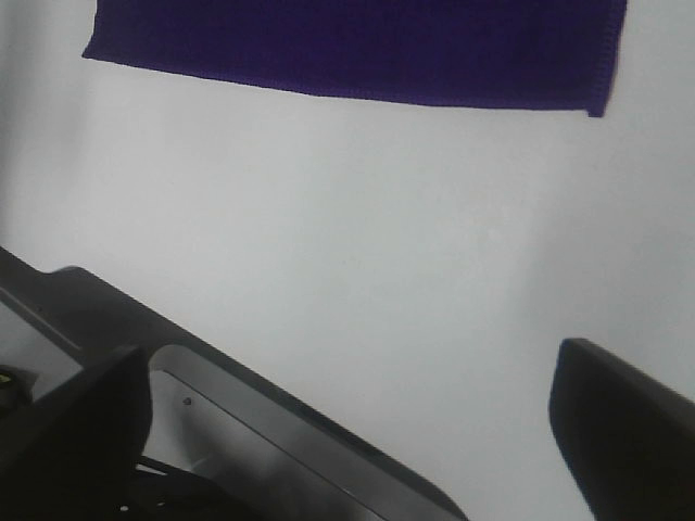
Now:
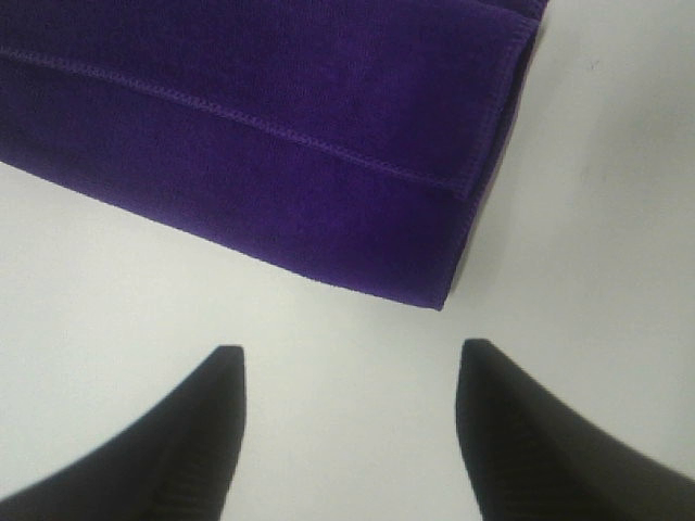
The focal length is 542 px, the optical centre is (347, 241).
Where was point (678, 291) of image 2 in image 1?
out of view
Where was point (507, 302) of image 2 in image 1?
out of view
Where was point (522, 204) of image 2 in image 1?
out of view
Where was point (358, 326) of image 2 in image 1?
out of view
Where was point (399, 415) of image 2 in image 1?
out of view
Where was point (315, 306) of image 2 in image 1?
out of view
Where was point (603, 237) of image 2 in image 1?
out of view
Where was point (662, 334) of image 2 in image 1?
out of view
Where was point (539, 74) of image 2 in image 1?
out of view
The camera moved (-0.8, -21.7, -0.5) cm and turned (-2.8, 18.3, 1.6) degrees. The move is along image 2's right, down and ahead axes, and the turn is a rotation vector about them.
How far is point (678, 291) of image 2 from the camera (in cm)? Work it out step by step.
Match in image 1: out of view, so can't triangulate
Depth ≈ 20.9 cm
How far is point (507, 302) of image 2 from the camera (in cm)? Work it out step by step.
Match in image 1: out of view, so can't triangulate
Depth ≈ 22.2 cm
